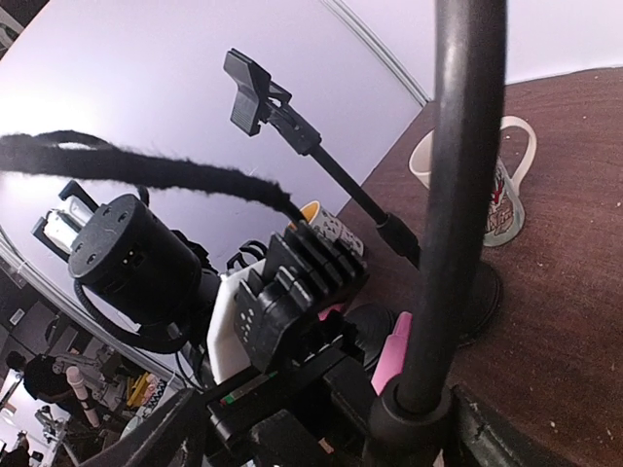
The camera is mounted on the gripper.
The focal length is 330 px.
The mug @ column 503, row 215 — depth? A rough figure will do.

Its depth is about 33 centimetres.

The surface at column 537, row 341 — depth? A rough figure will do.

Its depth is about 24 centimetres.

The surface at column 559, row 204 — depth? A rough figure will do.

Its depth is about 31 centimetres.

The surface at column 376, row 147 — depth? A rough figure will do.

Its depth is about 85 centimetres.

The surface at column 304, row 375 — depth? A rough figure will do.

Its depth is about 14 centimetres.

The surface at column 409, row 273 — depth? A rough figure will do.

Its depth is about 45 centimetres.

